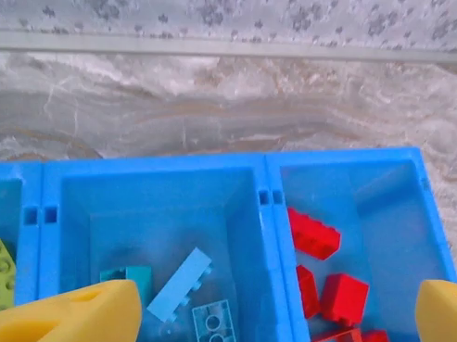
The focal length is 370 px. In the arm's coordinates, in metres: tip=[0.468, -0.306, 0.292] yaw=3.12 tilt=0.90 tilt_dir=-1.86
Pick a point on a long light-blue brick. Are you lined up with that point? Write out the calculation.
Long light-blue brick: at (180, 285)
Going straight down, the gripper lands at: (184, 316)
Offset right in the picture ≈ -0.007 m
Offset up in the picture ≈ 0.023 m
Picture right, in the arm's axes = (cos(yaw), sin(yaw)) = (cos(3.12), sin(3.12)) = (-1.000, 0.022)
Picture up, in the arm's axes = (-sin(yaw), cos(yaw)) = (-0.022, -1.000)
Move = offset right * picture right + offset up * picture up = -0.007 * (-1.000, 0.022) + 0.023 * (-0.022, -1.000) = (0.006, -0.023) m
New position = tip + move = (0.468, -0.306) + (0.006, -0.023) = (0.474, -0.329) m
Distance to move = sqrt(0.006^2 + (-0.023)^2) = 0.024 m
Lined up (within 0.02 m)? 0.024 >= 0.02, so no
